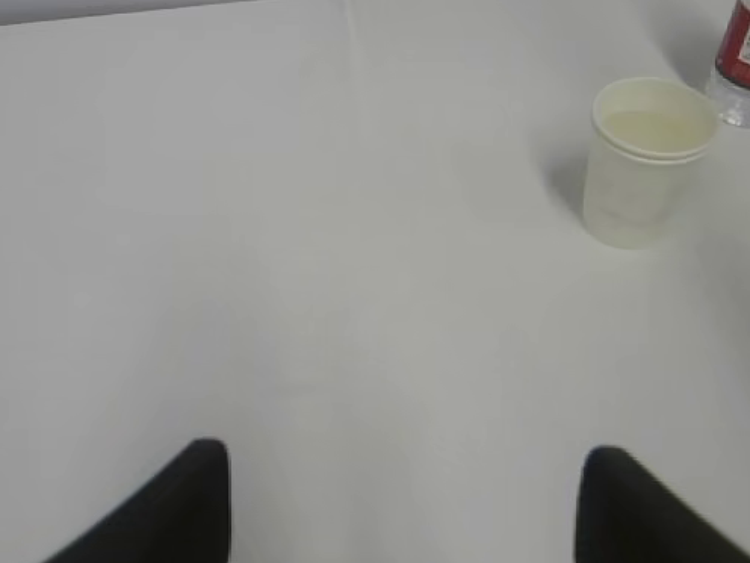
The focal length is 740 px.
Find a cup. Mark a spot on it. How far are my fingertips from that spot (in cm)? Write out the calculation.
Where the fingertips would meet: at (410, 479), depth: about 12.0 cm
Cup: at (657, 126), depth: about 43.1 cm
Ahead = object depth - fingertip depth = 43.1 - 12.0 = 31.1 cm
Right of the fingertips: about 14.8 cm
Down from the fingertips: about -12.2 cm
Distance = sqrt(ahead^2 + right^2 + down^2) = sqrt(31.1^2 + 14.8^2 + (-12.2)^2) = 36.5 cm
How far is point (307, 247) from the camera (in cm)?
48.0
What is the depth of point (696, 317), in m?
0.44
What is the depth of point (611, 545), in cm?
10.4
